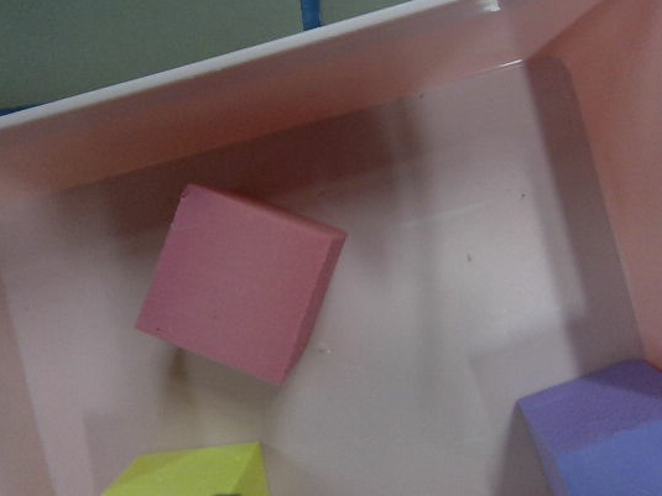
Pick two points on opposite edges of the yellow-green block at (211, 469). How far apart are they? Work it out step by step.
Real size ≈ 6.5 cm
Edges: (126, 469), (264, 469)
Apparent size = 264 - 126 = 138 px
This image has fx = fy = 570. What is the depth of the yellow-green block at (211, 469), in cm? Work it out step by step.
Distance from the camera = focal length · real size / apparent size = 570 · 6.5 / 138 = 26.8 cm
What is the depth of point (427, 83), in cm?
27.1
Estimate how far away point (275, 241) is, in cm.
22.6
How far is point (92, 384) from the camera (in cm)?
29.0
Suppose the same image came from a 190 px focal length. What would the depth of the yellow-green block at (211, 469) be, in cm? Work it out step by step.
Distance from the camera = focal length · real size / apparent size = 190 · 6.5 / 138 = 8.9 cm
